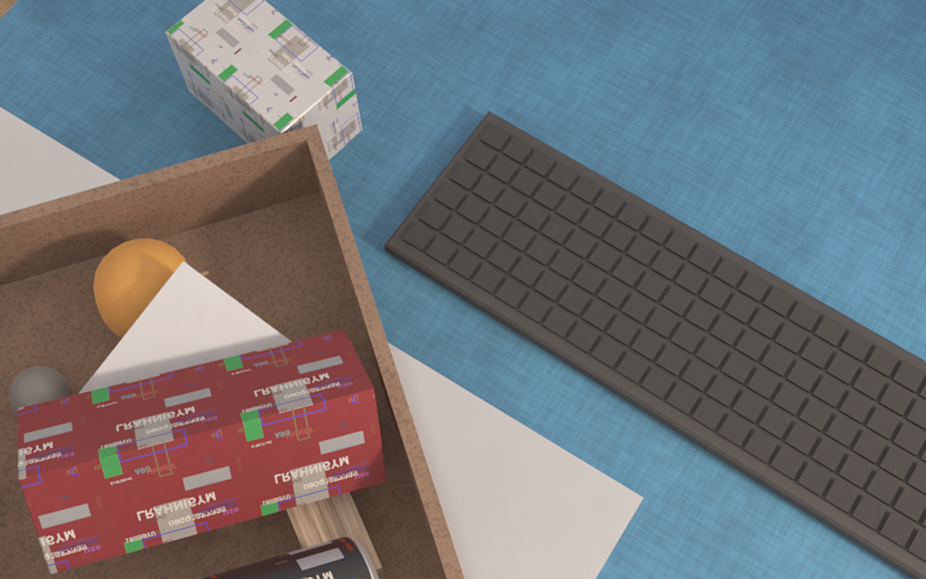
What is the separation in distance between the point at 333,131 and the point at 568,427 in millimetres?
264

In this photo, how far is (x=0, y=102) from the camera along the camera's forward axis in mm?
897

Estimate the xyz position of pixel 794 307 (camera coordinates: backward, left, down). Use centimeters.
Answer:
(-80.6, -22.2, 1.2)

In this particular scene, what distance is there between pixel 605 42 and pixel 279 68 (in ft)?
0.831

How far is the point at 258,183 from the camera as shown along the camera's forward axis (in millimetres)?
820

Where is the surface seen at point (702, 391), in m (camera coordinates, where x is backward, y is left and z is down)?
(-0.782, -0.155, 0.066)

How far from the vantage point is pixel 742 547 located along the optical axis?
0.757m

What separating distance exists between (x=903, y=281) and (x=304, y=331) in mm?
411

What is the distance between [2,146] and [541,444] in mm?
448

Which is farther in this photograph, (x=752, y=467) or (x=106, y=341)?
(x=106, y=341)

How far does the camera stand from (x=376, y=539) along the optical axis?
29.81 inches

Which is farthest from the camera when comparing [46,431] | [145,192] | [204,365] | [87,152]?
[87,152]

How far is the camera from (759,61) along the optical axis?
0.901 metres

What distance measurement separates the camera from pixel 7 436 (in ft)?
2.585

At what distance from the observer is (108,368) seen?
740 mm

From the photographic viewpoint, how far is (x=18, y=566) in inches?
29.68

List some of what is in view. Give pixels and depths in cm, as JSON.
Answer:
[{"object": "box", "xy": [264, 73], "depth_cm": 81.3}, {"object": "keyboard", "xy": [684, 333], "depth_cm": 79.7}]

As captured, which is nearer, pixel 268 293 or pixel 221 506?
pixel 221 506
